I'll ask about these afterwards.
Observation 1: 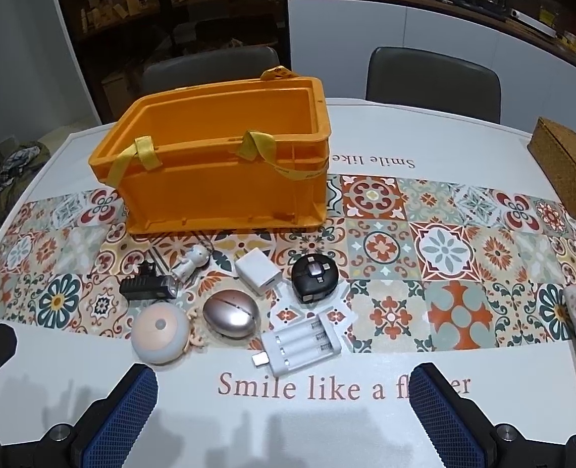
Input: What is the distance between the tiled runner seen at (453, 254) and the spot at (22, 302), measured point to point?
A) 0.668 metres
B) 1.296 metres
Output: A
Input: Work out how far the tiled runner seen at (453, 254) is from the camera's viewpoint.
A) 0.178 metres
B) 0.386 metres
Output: B
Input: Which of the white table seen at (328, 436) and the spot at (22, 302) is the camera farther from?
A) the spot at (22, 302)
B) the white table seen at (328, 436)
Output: A
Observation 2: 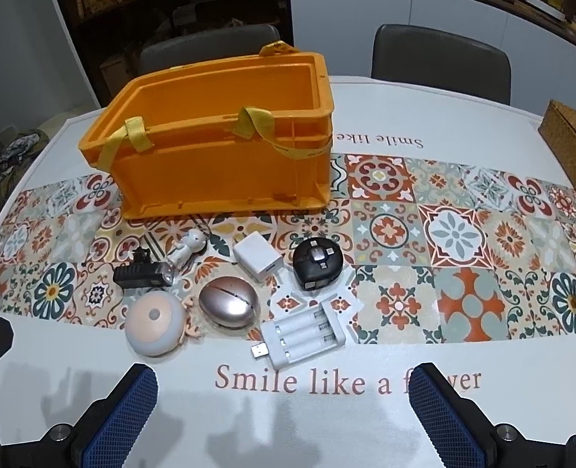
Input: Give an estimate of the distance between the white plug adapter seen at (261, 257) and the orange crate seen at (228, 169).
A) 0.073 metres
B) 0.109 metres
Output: B
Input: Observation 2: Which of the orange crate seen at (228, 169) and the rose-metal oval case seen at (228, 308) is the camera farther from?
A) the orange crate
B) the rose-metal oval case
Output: A
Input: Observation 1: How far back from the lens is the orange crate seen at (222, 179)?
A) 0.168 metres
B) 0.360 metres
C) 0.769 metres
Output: B
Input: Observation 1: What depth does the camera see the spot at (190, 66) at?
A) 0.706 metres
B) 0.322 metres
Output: A
